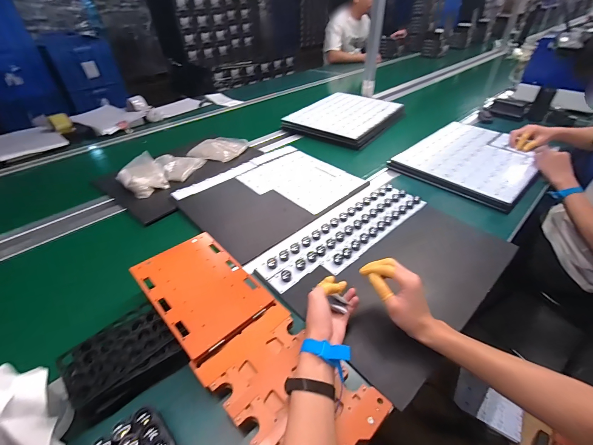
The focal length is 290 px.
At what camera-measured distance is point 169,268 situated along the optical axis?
54.2 centimetres

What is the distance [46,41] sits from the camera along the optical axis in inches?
70.72

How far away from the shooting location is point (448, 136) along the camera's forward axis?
3.438 feet

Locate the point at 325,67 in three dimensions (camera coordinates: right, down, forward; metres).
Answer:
(0.252, -1.332, 2.458)

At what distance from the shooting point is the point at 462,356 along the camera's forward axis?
0.422 metres

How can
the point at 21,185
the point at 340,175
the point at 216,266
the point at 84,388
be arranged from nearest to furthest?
the point at 84,388 → the point at 216,266 → the point at 340,175 → the point at 21,185

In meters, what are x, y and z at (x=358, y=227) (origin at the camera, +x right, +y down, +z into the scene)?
(0.152, 0.013, 0.703)

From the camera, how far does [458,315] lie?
1.786 ft

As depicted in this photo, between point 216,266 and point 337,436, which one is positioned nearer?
point 337,436

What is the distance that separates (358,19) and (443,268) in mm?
2226

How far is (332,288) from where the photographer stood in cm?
46.3

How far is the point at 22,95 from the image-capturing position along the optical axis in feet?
6.048

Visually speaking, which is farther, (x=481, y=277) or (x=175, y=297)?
(x=481, y=277)

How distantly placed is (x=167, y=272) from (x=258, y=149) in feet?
2.111

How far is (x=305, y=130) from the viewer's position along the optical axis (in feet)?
3.580

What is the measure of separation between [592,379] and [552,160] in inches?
40.64

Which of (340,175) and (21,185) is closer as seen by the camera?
(340,175)

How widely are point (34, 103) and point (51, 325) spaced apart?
1879 millimetres

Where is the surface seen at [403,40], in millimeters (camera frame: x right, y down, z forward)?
(900, -1531, 2408)

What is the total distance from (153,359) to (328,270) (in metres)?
0.352

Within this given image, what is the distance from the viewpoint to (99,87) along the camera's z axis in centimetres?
211.4

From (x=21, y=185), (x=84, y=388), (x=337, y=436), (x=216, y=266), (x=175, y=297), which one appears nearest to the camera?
(x=337, y=436)

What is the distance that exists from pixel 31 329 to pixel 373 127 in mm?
1282
